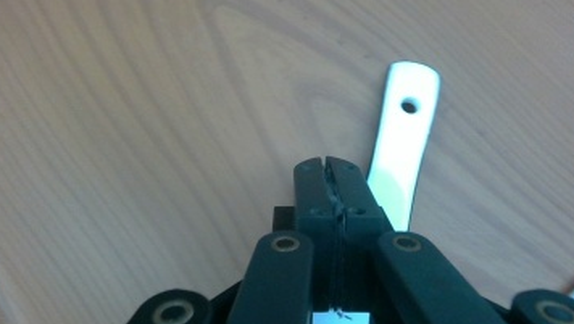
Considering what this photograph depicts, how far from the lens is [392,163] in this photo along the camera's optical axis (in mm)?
111

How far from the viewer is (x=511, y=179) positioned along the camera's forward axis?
0.114 metres

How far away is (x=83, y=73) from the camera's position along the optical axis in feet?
0.474

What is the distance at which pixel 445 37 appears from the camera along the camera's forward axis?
12.8 cm

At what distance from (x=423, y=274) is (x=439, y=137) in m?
0.072

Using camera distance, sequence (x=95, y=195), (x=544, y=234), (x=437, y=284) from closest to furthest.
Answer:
1. (x=437, y=284)
2. (x=544, y=234)
3. (x=95, y=195)

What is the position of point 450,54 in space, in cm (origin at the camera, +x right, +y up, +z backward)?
(5.9, 3.9, -12.6)

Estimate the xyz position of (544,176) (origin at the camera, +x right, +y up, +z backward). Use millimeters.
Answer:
(85, -5, -113)

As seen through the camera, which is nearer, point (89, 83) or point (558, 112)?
point (558, 112)

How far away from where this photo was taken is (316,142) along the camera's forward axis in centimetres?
12.5

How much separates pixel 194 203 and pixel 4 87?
0.326 feet

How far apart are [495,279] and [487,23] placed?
0.090 meters

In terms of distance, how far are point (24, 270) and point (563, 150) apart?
0.194 meters

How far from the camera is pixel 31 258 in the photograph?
5.14 inches

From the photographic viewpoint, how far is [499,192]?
0.113 meters

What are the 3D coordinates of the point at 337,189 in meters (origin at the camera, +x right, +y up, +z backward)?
(0.013, -0.007, -0.086)

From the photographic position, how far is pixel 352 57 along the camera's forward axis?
130mm

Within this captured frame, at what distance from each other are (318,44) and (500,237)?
92mm

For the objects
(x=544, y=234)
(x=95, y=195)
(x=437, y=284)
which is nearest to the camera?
(x=437, y=284)

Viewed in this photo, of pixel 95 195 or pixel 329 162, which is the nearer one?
pixel 329 162

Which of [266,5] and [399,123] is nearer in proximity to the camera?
[399,123]

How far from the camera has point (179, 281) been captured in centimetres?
12.1

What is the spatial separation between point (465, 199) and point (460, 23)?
0.065m
